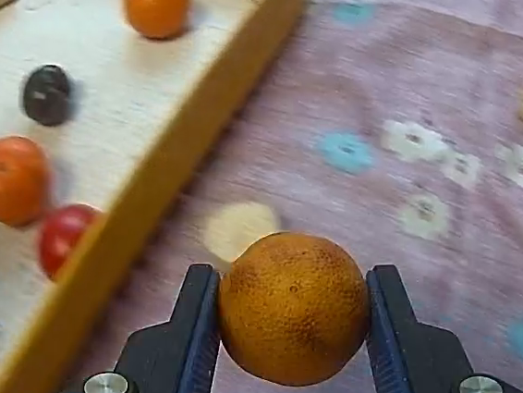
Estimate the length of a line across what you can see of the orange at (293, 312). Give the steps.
Real size ≈ 3.1 cm
Edges: (289, 386), (298, 233)
Size in the image = √((298 - 289)² + (386 - 233)²) = 153 px
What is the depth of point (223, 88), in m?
0.229
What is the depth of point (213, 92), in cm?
22.2
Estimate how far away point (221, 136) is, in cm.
24.6
